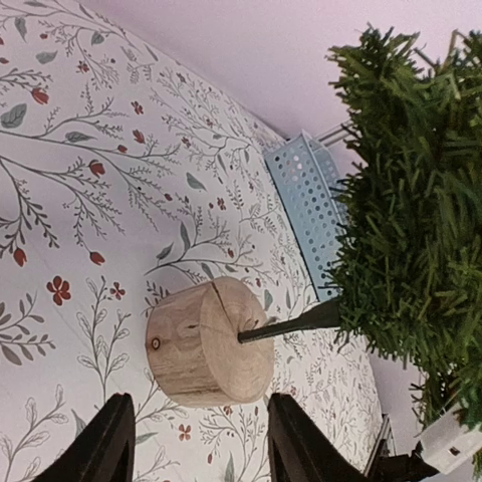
Asked which side of the thin trunk the light wooden stump is on, which answer would be the truth, left or right?
Answer:
left
To help a person at the camera spot the light wooden stump, should I tell them it's right or left of the thin trunk?
Answer:
left
